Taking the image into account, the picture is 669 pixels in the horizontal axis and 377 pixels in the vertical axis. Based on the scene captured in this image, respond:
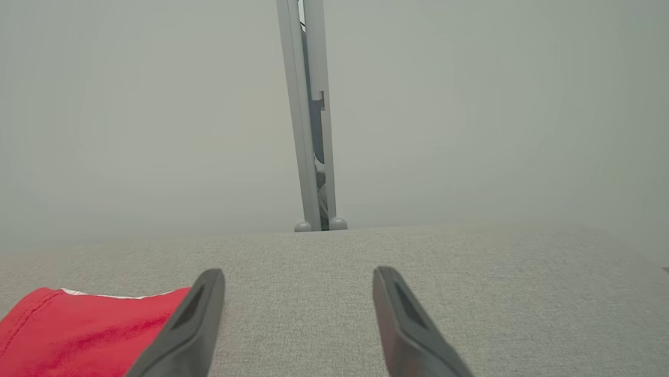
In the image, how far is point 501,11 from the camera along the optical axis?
669mm

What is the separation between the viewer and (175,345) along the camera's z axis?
7.0cm

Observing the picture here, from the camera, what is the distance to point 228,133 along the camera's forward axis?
2.401 ft

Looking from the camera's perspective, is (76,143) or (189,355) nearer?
(189,355)

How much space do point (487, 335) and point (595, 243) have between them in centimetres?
22.8

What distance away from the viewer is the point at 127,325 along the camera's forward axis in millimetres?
261

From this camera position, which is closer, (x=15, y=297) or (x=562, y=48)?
(x=15, y=297)

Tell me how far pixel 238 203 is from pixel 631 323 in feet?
2.161

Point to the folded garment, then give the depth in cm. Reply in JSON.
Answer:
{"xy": [55, 366], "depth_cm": 22.4}

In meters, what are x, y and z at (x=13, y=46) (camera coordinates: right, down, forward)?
(-0.591, -0.265, 0.655)

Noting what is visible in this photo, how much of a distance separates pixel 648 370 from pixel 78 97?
0.892 meters

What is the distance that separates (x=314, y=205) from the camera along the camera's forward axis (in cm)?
79.7

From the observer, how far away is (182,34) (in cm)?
67.0

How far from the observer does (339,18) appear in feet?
2.218

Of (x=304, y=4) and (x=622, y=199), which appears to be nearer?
(x=304, y=4)

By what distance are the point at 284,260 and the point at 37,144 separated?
2.134 feet

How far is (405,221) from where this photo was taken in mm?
811

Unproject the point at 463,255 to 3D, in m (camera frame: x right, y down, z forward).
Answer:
(0.142, 0.075, 0.419)
